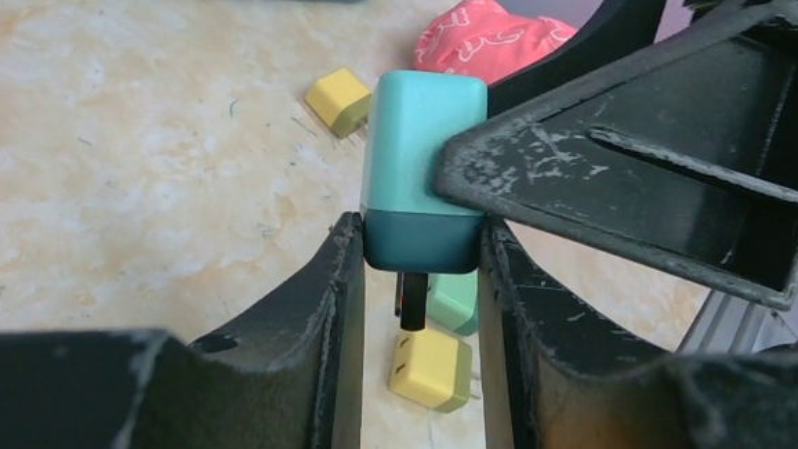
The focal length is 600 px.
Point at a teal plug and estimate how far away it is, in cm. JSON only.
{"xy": [421, 234], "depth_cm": 13.2}
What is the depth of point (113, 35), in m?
0.400
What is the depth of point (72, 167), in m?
0.332
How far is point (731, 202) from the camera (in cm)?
13.8
